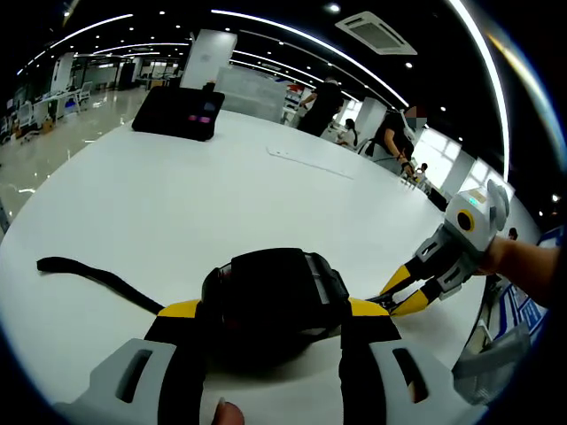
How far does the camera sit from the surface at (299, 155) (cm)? roughly 57.1 centimetres
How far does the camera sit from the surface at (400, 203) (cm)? roughly 62.1 centimetres
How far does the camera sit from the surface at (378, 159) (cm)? roughly 132.4 centimetres
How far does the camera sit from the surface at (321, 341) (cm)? roughly 13.7 centimetres
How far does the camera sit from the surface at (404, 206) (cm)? roughly 61.2 centimetres
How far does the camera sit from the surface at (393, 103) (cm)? roughly 418.8 centimetres
